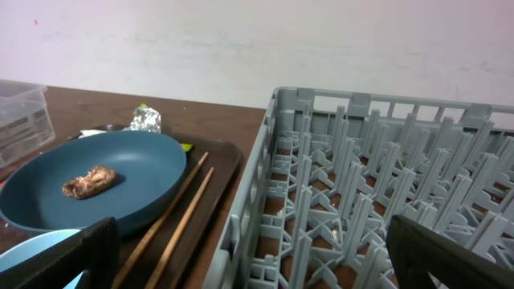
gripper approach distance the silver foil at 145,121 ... 37 centimeters
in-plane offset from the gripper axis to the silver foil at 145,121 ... Left by 20 centimeters, then down by 9 centimeters
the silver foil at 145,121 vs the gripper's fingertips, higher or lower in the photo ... Higher
